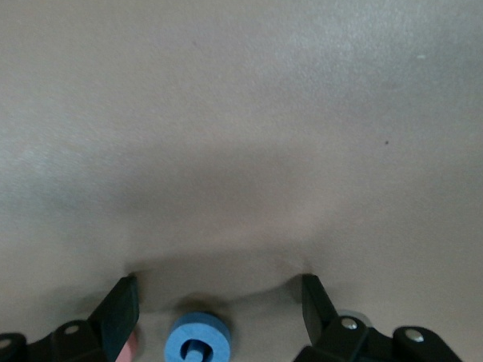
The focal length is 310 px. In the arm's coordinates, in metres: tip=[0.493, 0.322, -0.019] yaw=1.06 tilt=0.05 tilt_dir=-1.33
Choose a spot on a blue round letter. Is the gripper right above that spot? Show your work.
Blue round letter: at (197, 340)
Going straight down, the gripper lands at: (219, 284)
Error right in the picture ≈ -0.010 m
Error up in the picture ≈ -0.019 m
Picture right, in the arm's axes = (cos(yaw), sin(yaw)) = (cos(1.06), sin(1.06)) = (0.489, 0.872)
Picture up, in the arm's axes = (-sin(yaw), cos(yaw)) = (-0.872, 0.489)
Move = error right × picture right + error up × picture up = -0.010 × (0.489, 0.872) + (-0.019) × (-0.872, 0.489) = (0.012, -0.018) m
New position = tip + move = (0.493, 0.322) + (0.012, -0.018) = (0.505, 0.304) m
Distance to move = √(0.012² + (-0.018)²) = 0.022 m
Lined up (within 0.02 m)? 0.022 ≥ 0.02, so no
